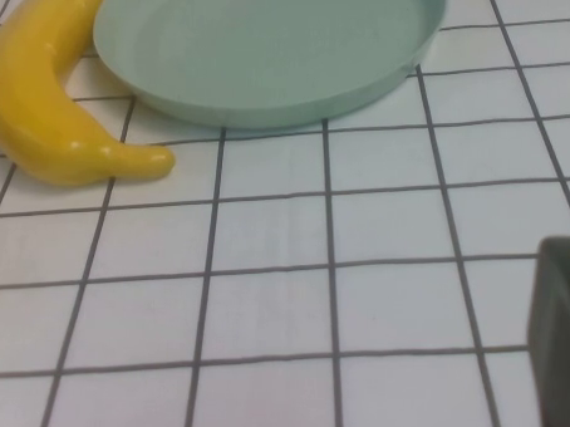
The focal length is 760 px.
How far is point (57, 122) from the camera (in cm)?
33.7
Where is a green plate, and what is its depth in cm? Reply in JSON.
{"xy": [274, 25], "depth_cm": 43.0}
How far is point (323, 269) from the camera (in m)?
0.30
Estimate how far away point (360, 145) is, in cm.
35.1
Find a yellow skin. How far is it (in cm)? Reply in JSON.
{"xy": [50, 137], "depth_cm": 33.2}
